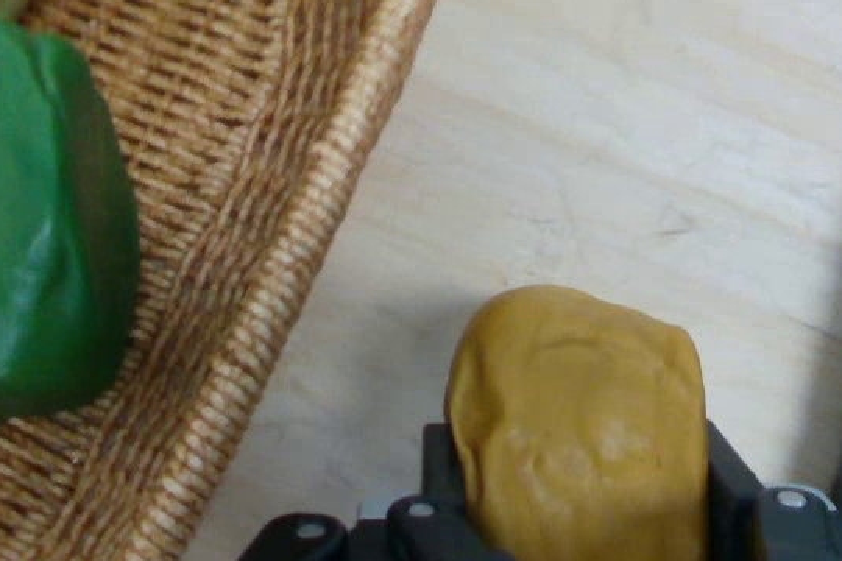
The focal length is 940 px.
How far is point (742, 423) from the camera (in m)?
0.245
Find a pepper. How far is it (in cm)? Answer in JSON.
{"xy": [11, 226], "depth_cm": 18.2}
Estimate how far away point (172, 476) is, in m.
0.162
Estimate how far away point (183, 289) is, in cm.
24.1
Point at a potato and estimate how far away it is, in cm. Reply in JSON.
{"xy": [577, 443], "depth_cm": 16.0}
